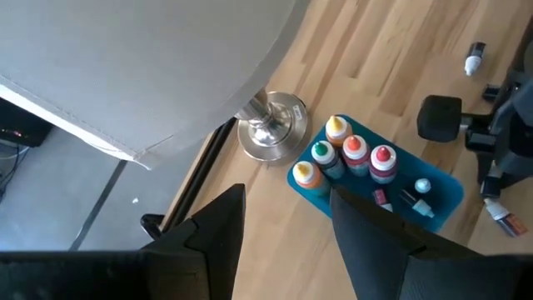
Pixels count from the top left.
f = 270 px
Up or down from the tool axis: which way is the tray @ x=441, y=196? down
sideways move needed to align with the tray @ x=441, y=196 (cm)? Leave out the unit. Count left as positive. -20.2
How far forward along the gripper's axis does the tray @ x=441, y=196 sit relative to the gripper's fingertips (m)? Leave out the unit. 0.194
